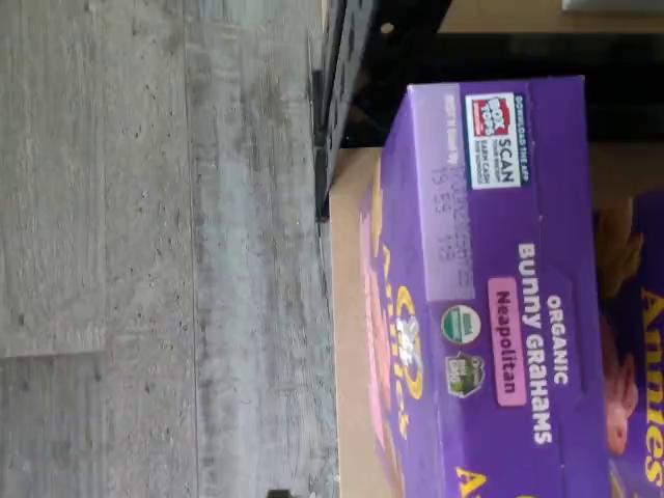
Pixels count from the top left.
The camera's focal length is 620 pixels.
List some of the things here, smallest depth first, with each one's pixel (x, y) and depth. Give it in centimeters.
1. purple cracker box: [479, 275]; 15.8 cm
2. purple cracker box: [629, 233]; 23.5 cm

